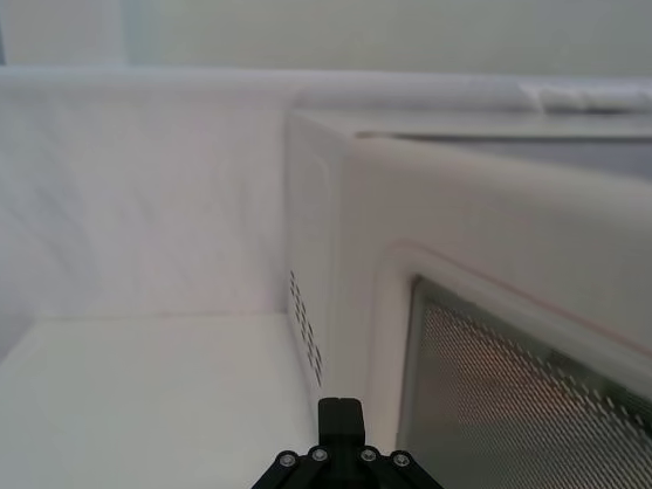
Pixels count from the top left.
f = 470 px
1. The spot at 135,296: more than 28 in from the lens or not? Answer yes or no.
No
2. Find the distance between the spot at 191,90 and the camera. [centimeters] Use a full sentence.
The z-distance from the camera to the spot at 191,90 is 48.9 cm.
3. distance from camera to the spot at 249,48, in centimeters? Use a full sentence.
The range from the camera to the spot at 249,48 is 59.8 cm.
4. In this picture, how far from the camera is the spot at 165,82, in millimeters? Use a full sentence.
From the viewpoint of this photo, the spot at 165,82 is 482 mm away.
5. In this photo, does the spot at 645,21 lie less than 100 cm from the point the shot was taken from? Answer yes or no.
Yes
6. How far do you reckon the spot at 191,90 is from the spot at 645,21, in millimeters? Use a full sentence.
The spot at 645,21 lies at a distance from the spot at 191,90 of about 662 mm.
